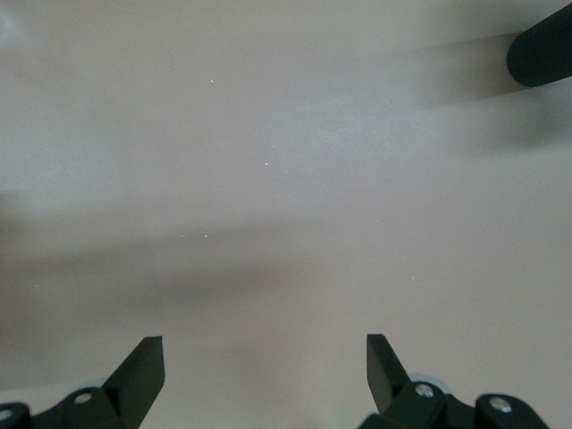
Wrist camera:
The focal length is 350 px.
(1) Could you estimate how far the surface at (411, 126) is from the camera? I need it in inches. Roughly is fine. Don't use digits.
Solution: twenty-four inches
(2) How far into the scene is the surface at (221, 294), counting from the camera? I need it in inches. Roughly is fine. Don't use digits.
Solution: twenty-six inches
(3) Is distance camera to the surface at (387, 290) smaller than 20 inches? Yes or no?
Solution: no
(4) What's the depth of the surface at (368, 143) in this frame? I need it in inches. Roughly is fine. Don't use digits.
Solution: twenty-four inches
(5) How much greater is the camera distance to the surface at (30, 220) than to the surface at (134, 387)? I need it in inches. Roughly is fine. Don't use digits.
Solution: twenty-one inches
